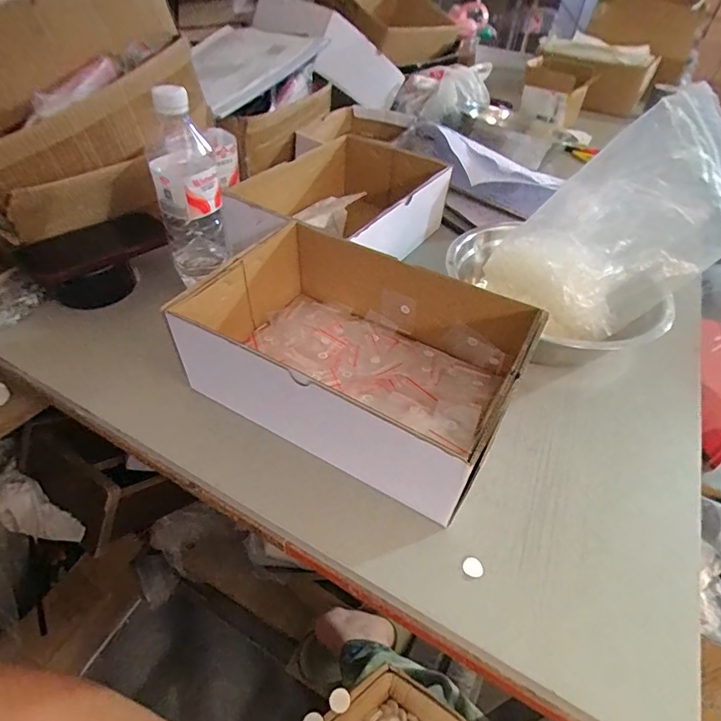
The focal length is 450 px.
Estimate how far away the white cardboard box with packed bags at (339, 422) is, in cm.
42.8
